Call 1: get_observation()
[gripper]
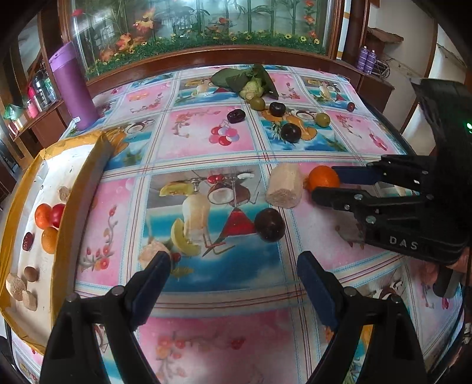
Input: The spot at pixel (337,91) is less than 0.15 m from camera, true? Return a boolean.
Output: false
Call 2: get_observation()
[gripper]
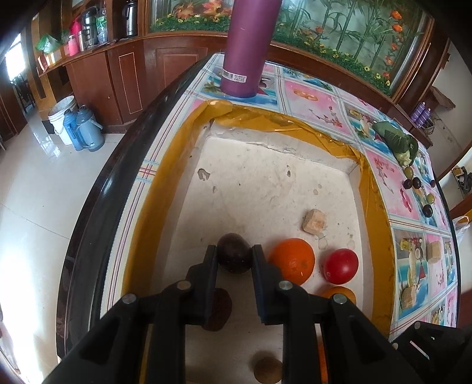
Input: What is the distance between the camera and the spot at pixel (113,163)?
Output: approximately 0.157 m
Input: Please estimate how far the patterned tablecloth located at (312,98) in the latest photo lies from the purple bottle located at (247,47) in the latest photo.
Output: approximately 0.182 m
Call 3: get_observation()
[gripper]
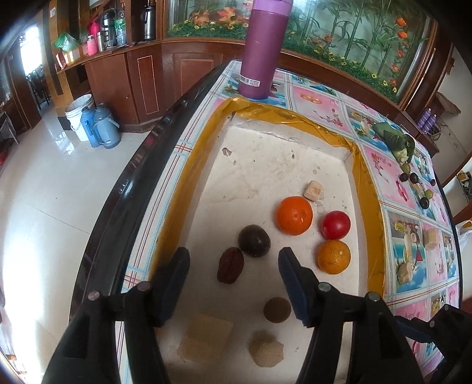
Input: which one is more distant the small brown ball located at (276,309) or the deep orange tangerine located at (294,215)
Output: the deep orange tangerine
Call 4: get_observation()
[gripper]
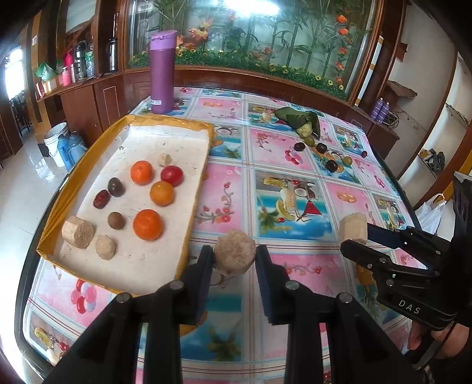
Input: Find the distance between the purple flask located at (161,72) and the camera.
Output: approximately 0.317 m
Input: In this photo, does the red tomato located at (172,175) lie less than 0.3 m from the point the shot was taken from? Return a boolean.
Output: true
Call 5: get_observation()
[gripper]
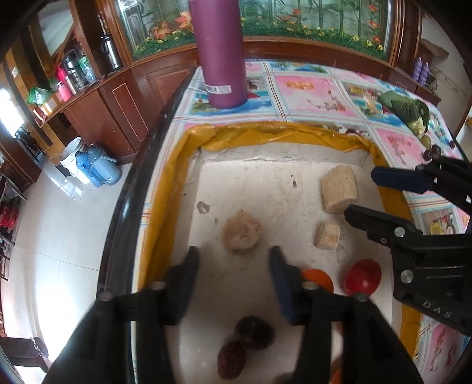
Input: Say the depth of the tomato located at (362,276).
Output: approximately 0.093 m
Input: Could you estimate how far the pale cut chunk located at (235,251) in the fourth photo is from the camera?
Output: approximately 0.116 m
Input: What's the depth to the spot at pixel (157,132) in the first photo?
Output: approximately 0.242 m
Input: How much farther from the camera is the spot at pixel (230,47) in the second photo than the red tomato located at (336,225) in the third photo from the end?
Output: 0.034 m
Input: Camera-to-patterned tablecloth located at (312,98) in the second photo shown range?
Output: approximately 0.295 m
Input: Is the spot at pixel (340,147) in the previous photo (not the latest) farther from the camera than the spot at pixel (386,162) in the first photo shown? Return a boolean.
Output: true
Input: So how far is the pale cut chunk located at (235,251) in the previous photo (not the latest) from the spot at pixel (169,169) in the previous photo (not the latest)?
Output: approximately 0.169 m
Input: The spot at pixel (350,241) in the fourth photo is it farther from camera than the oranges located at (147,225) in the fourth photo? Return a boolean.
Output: false
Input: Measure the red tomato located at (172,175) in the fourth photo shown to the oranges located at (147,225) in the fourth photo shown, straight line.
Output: approximately 0.083 m
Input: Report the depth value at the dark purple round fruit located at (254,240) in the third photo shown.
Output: approximately 0.138 m
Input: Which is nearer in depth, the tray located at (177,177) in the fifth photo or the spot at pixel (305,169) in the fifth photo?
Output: the tray located at (177,177) in the fifth photo
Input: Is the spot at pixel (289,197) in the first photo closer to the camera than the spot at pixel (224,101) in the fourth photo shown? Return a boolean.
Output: true
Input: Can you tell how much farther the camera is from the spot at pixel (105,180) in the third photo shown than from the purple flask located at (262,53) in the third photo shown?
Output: approximately 0.807 m
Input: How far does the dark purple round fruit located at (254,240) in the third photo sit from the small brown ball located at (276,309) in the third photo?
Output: approximately 0.056 m
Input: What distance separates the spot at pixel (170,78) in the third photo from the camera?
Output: approximately 1.004 m
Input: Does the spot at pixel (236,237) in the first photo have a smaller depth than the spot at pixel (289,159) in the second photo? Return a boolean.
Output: true
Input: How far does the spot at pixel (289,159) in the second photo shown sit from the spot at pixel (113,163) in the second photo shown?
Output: approximately 0.187 m
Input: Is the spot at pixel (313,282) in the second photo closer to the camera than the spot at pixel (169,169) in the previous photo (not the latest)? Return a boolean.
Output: true
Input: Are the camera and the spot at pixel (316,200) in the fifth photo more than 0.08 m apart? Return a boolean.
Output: true
